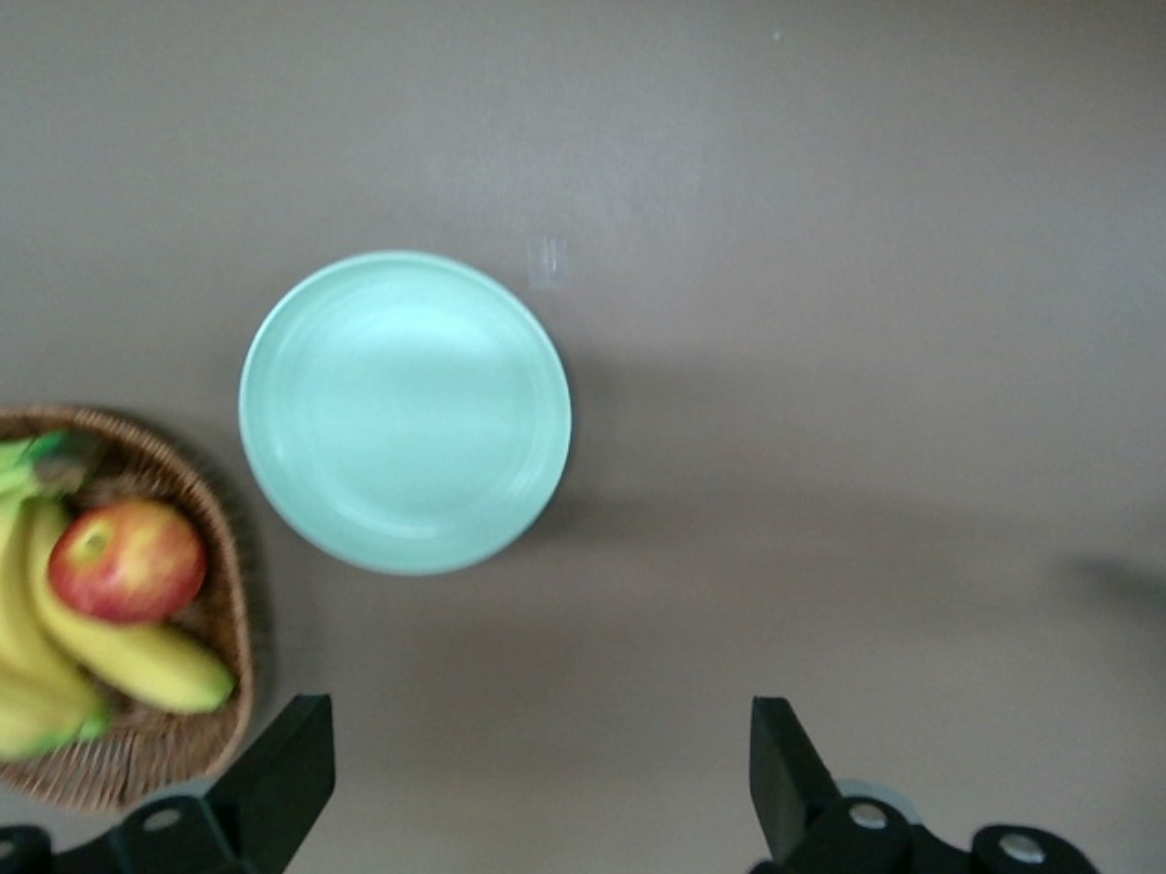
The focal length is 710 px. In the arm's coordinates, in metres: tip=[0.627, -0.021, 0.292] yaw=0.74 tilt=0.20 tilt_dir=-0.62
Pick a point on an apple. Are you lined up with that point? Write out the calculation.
Apple: at (126, 561)
Going straight down, the gripper lands at: (552, 418)
Offset right in the image ≈ -0.242 m
Offset up in the image ≈ -0.062 m
Image right, in the arm's axes = (cos(yaw), sin(yaw)) = (cos(0.74), sin(0.74)) = (0.738, 0.674)
Image up, in the arm's axes = (-sin(yaw), cos(yaw)) = (-0.674, 0.738)
Move = offset right × image right + offset up × image up = -0.242 × (0.738, 0.674) + (-0.062) × (-0.674, 0.738) = (-0.137, -0.209) m
Goal = tip + move = (0.627, -0.021) + (-0.137, -0.209) = (0.490, -0.230) m
Length of the move = √((-0.137)² + (-0.209)²) = 0.250 m
Lined up (within 0.02 m)? 0.250 ≥ 0.02, so no
